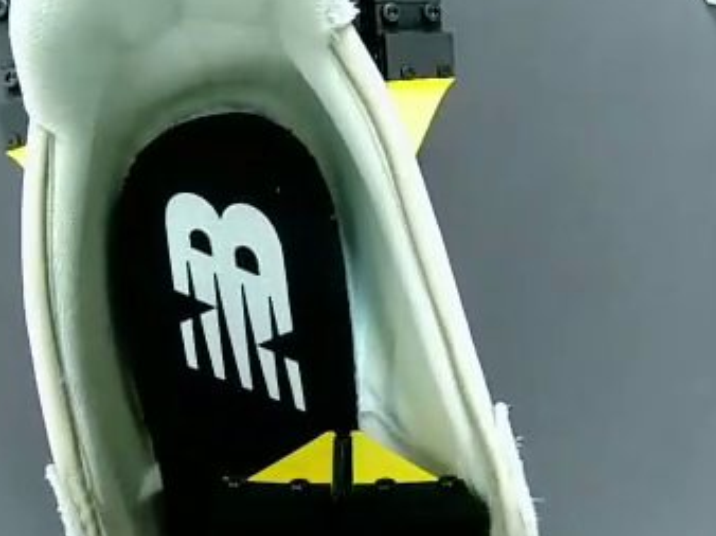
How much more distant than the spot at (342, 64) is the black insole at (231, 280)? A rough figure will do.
4 centimetres
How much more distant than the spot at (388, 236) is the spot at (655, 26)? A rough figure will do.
10 centimetres
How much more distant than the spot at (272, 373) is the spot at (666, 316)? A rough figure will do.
6 centimetres
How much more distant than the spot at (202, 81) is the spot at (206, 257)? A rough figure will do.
2 centimetres
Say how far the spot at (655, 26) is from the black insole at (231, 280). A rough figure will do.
25 centimetres
